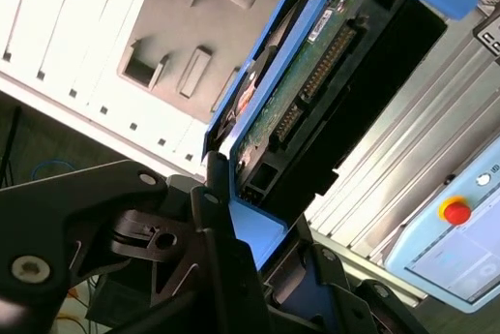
Prompt: Tell me which of the narrow green circuit board and the red button sits nearer to the lens.
Response: narrow green circuit board

Prompt: Is the red button more than 0.055 m wide, edge to edge? Write 1 for yes and 0 for no.
Response: 0

